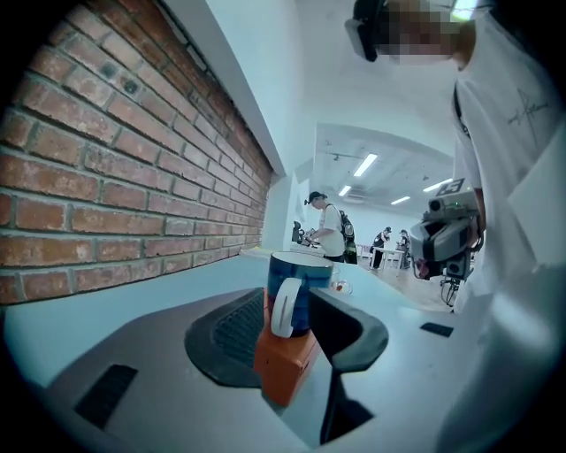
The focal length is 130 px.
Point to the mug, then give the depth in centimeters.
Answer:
(304,271), 11.7 centimeters

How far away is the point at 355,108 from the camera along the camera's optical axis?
1.104 m

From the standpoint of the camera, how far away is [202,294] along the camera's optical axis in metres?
0.282

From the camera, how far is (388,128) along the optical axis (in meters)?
1.031

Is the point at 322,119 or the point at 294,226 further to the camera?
the point at 294,226

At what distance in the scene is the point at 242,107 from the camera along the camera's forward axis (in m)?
0.430

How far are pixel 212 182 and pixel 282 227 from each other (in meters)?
0.700

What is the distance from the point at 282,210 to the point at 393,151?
10.085 feet

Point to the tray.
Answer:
[284, 359]

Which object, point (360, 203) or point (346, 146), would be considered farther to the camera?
point (360, 203)

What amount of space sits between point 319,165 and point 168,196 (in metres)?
3.982

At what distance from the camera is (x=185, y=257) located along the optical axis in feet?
1.241

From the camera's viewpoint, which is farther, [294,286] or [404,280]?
[404,280]

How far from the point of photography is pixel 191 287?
0.295 m

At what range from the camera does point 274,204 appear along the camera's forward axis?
111.2 centimetres

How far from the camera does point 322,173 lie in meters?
4.166

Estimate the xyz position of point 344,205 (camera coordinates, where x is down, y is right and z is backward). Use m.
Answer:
(-0.732, 2.151, -4.645)

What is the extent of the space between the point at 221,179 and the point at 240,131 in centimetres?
27.5

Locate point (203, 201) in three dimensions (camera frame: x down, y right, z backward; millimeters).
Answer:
(-89, -297, -439)
